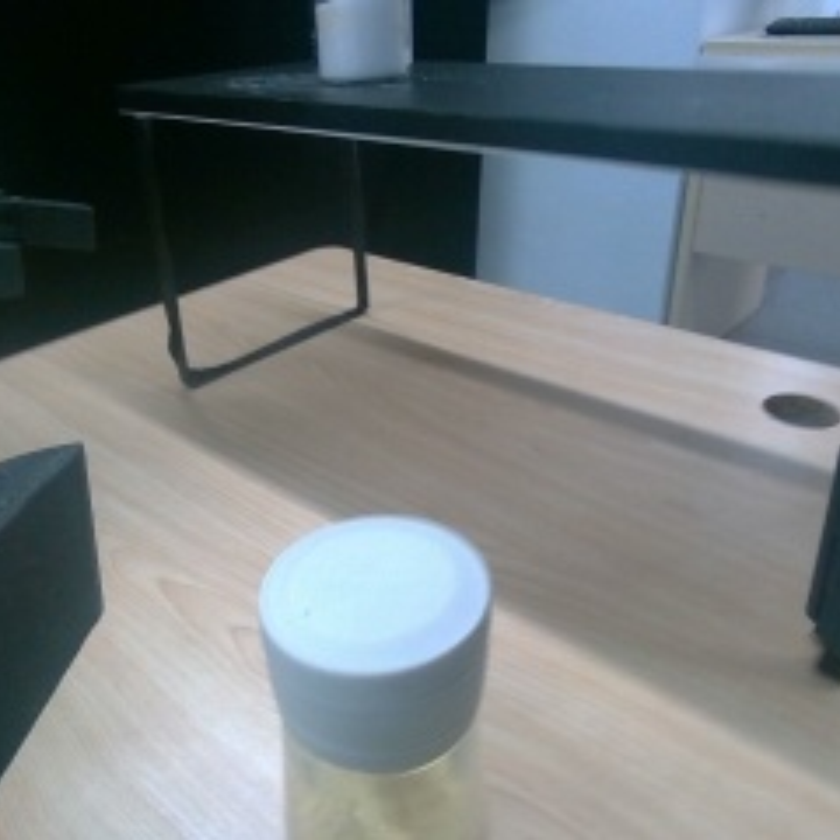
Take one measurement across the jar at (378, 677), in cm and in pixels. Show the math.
Physical span ≈ 5.5 cm
Opposite edges: (271, 677), (484, 677)
Span in the image = 484 − 271 = 213 px
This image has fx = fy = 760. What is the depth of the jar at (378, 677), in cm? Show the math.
Depth = focal length × physical span / span in the image = 760 × 5.5 / 213 = 19.6 cm
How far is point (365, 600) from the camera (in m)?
0.198
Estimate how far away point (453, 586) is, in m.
0.200
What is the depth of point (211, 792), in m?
0.331
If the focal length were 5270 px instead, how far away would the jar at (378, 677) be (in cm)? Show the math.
Depth = focal length × physical span / span in the image = 5270 × 5.5 / 213 = 136.1 cm
